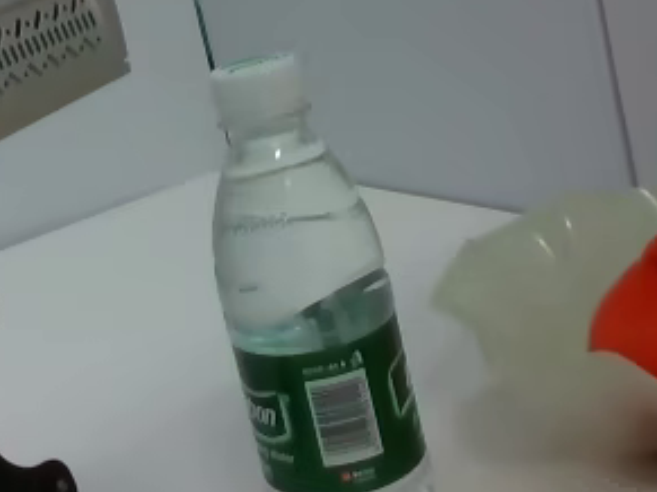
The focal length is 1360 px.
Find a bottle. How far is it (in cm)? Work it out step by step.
Location: (314, 362)
Endpoints: (229, 332), (391, 293)
Size in pixels = sqrt((391 - 229)**2 + (332 - 293)**2) = 167 px
Physical size ~ 5.8 cm
Depth = focal length * physical size / size in pixels = 1360 * 5.8 / 167 = 47.2 cm
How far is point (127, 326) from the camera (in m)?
0.778
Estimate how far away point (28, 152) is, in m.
1.006
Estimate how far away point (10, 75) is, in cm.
38.3
